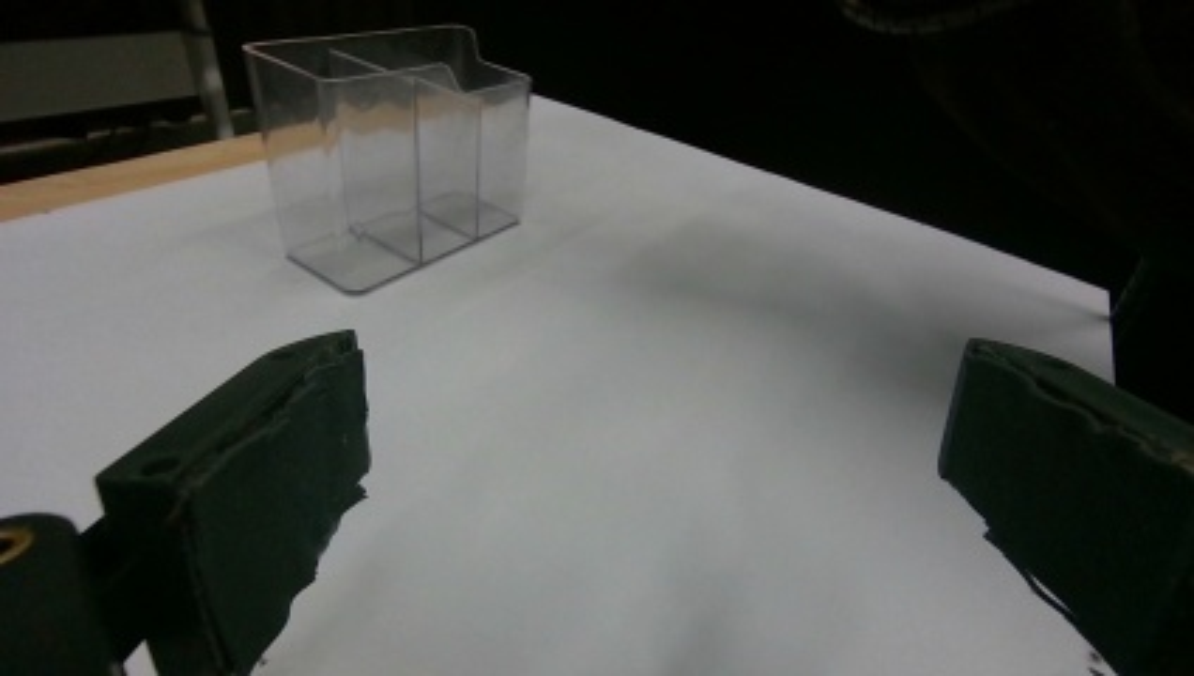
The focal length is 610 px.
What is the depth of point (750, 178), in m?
0.491
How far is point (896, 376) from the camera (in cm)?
30.2
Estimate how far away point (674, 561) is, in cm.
20.1
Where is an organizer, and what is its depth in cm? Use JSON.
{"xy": [392, 119], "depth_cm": 27.0}
